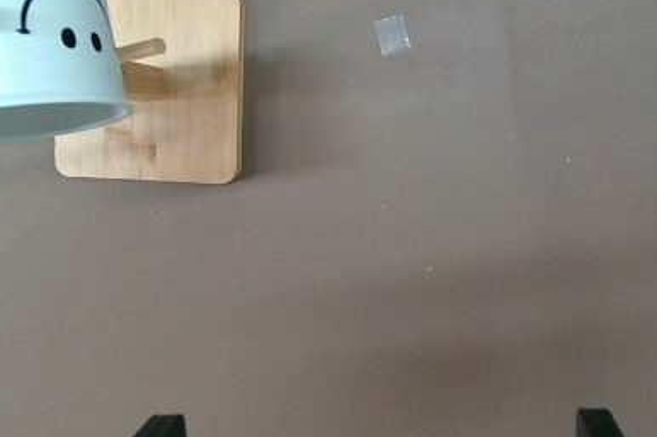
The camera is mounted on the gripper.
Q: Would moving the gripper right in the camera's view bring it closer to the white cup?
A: no
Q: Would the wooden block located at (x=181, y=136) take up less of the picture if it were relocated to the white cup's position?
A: no
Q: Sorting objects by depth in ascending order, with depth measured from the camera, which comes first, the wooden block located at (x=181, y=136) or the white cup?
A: the white cup
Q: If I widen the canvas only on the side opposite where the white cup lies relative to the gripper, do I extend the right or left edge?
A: right
